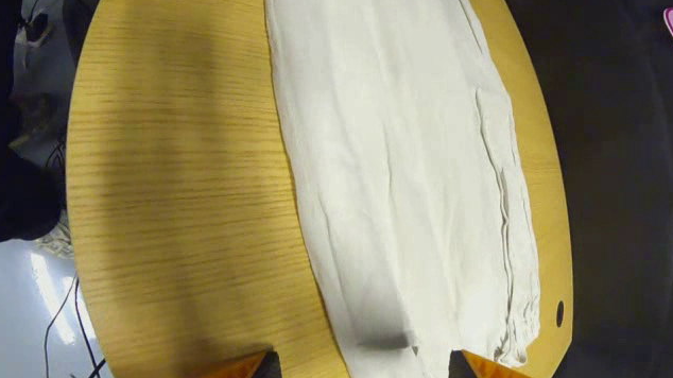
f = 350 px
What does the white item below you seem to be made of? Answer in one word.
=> Fabric
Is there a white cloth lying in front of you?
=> Yes, a white cloth is spread out in front of you.
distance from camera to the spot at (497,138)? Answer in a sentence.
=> It's roughly 354 mm from the lens.
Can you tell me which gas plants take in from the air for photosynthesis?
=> Carbon dioxide
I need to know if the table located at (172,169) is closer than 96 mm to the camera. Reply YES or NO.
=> NO.
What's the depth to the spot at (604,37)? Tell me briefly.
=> Maybe 515 mm.
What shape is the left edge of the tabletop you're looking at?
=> The left edge of the tabletop is curved.
